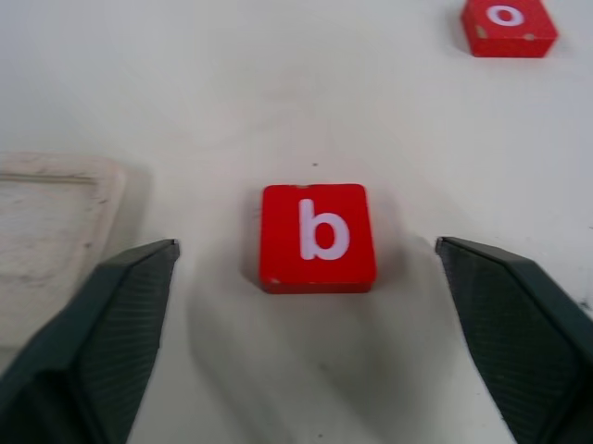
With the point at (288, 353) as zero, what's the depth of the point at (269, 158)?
approx. 1.1in

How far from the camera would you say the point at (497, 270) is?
approx. 2.9in

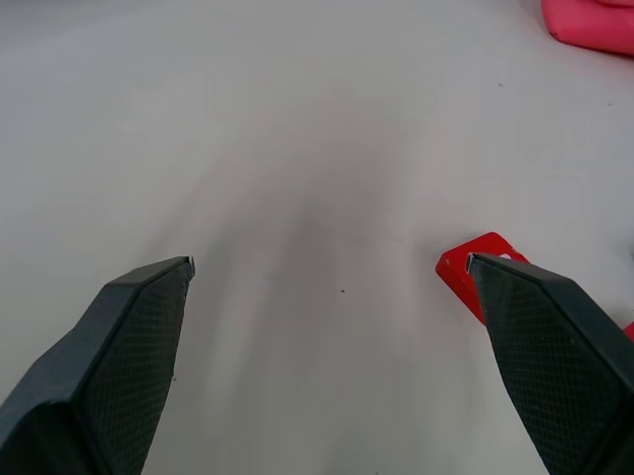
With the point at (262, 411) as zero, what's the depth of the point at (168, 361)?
approx. -1.1in

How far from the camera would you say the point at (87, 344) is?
approx. 2.4in

